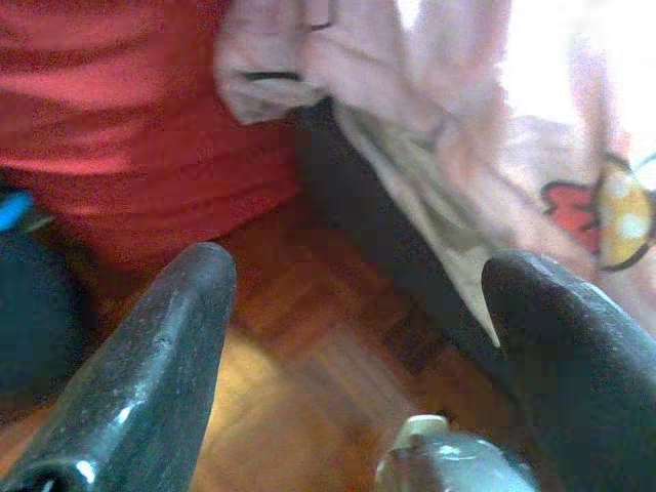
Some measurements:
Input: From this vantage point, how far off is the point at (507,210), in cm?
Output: 28.2cm
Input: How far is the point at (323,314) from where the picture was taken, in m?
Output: 0.623m
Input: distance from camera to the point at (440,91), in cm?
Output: 27.8cm
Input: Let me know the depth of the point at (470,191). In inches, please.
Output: 11.5in
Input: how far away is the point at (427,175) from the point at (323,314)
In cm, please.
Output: 31.2cm
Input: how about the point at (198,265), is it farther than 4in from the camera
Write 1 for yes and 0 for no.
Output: 0
